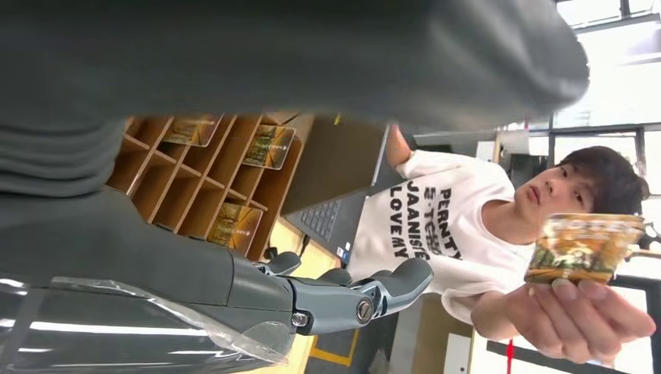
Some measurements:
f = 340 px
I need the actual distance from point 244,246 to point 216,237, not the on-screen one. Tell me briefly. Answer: A straight line from point 244,246 to point 216,237 would be 1.3 inches long.
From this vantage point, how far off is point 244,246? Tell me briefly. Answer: The depth of point 244,246 is 12.6 inches.
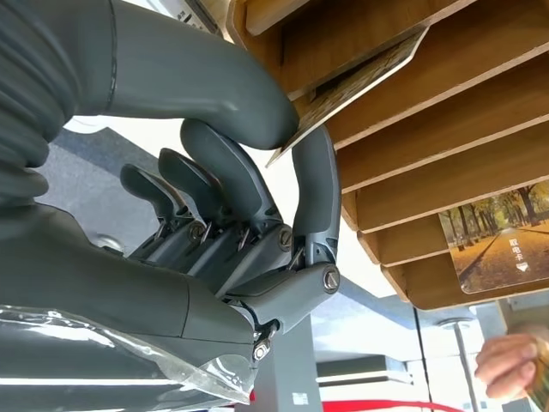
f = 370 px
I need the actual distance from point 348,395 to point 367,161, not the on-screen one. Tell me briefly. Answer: A straight line from point 348,395 to point 367,161 would be 228.3 inches long.
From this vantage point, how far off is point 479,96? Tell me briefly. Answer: The depth of point 479,96 is 5.4 inches.
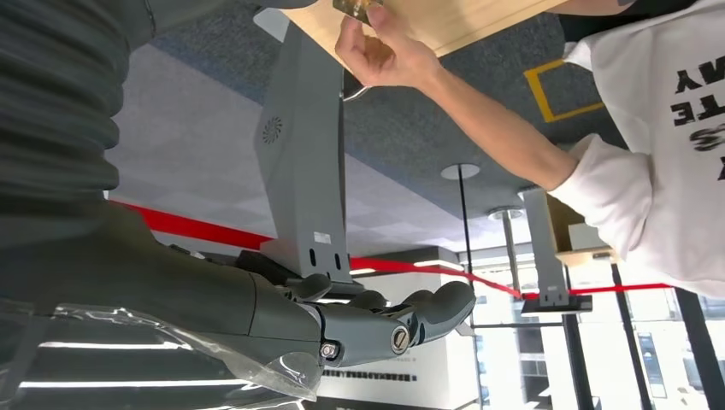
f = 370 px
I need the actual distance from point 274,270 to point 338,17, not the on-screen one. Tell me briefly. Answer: A straight line from point 274,270 to point 338,17 would be 25.4 inches long.
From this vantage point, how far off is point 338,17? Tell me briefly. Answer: The depth of point 338,17 is 17.8 inches.
